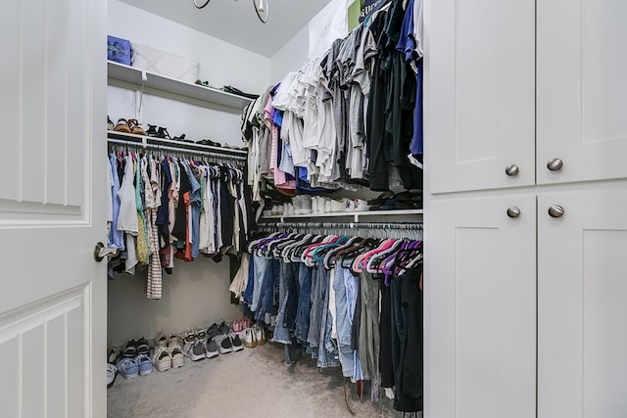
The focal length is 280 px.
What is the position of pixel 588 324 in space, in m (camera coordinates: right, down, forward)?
(0.66, 0.28, 0.66)

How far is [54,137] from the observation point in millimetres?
671

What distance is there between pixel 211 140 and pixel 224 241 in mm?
1042

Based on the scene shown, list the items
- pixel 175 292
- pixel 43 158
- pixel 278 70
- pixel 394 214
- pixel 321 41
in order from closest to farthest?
pixel 43 158 < pixel 394 214 < pixel 321 41 < pixel 175 292 < pixel 278 70

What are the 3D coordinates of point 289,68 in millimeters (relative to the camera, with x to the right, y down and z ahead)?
(-237, -1391, 2721)

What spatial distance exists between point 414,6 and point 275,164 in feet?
3.84

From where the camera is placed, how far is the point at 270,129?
6.58ft

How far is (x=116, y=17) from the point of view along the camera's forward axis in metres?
2.19

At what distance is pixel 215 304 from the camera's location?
2.61 meters

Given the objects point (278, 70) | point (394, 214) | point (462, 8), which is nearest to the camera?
point (462, 8)

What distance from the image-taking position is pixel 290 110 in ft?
5.80

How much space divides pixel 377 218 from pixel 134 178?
5.44ft

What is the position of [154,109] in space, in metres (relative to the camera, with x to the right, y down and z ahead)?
(-1.36, -0.86, 2.37)

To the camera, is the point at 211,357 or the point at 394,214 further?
the point at 211,357

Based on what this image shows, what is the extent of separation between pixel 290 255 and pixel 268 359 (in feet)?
2.99

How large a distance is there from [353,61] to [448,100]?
58cm

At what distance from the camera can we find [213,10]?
2283 millimetres

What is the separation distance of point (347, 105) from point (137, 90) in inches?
72.9

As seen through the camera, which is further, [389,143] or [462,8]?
[389,143]

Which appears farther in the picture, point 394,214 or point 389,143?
point 394,214

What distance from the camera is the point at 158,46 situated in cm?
239

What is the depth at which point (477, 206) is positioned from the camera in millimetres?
866

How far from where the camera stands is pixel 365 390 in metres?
1.71
